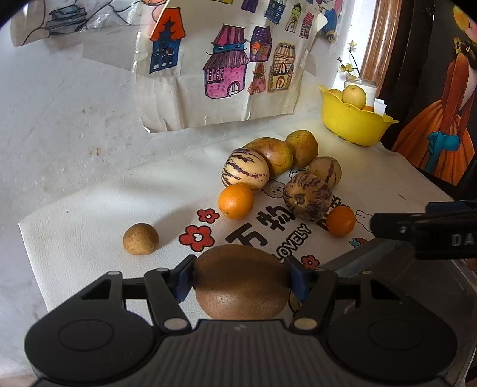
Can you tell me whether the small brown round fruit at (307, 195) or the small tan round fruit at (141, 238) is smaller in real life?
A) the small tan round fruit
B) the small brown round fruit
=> A) the small tan round fruit
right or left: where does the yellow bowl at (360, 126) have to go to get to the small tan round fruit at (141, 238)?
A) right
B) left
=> B) left
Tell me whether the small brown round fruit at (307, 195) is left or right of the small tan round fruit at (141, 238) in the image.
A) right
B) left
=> A) right
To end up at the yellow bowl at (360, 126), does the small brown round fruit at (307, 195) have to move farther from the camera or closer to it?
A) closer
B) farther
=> B) farther
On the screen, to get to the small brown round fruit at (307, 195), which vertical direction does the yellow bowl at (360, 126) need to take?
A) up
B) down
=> B) down
